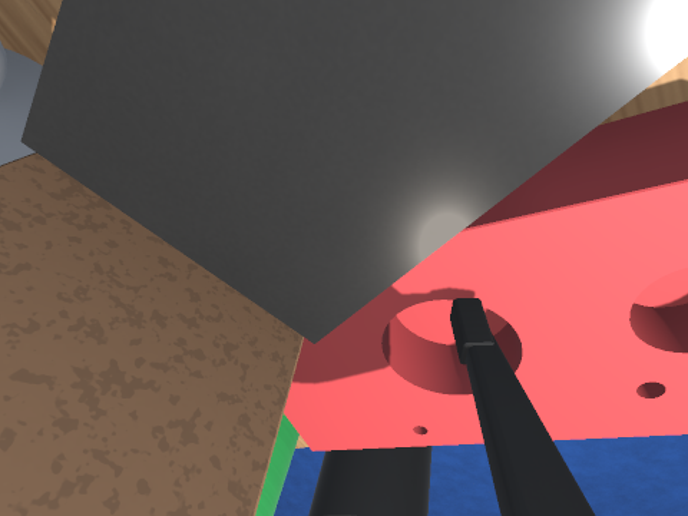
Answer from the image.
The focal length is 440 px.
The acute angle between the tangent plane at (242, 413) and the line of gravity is 11°.
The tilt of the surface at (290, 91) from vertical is 90°.
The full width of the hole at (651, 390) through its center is 9 mm.
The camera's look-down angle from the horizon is 51°.
